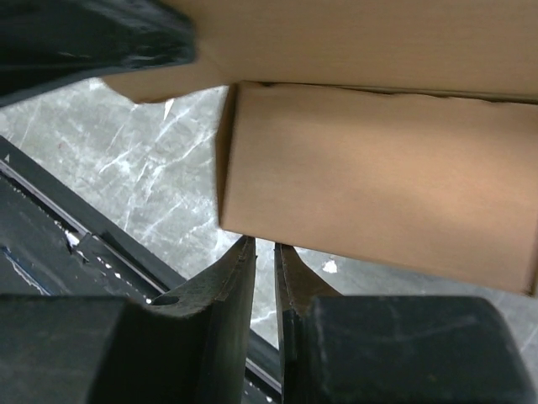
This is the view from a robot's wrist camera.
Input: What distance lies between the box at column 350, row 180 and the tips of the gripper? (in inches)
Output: About 2.1 inches from the box at column 350, row 180.
